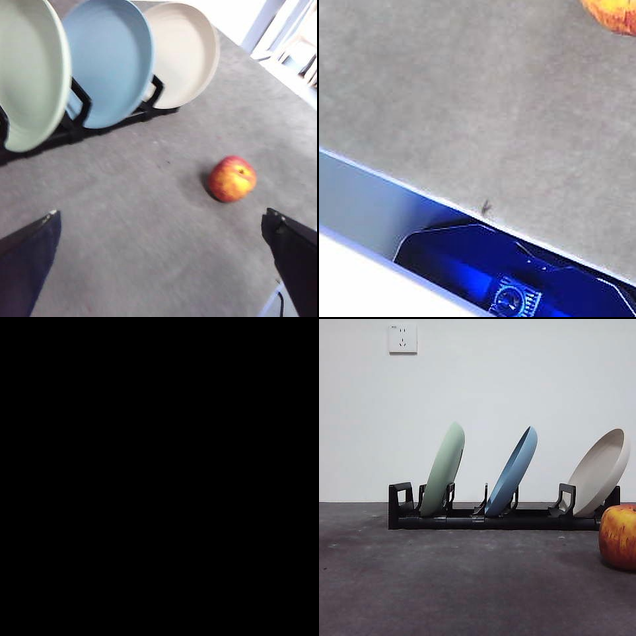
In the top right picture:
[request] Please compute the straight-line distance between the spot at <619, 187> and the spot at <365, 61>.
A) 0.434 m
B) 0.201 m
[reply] B)
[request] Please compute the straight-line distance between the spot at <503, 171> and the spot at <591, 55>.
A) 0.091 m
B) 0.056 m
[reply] A)
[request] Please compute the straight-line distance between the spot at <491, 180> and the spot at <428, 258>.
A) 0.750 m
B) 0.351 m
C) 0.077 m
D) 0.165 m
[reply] A)
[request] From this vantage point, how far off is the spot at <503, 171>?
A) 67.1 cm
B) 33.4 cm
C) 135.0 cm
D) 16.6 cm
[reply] B)
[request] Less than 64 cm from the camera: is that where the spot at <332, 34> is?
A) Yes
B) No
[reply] A)
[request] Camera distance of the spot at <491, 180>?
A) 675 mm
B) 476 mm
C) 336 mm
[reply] C)
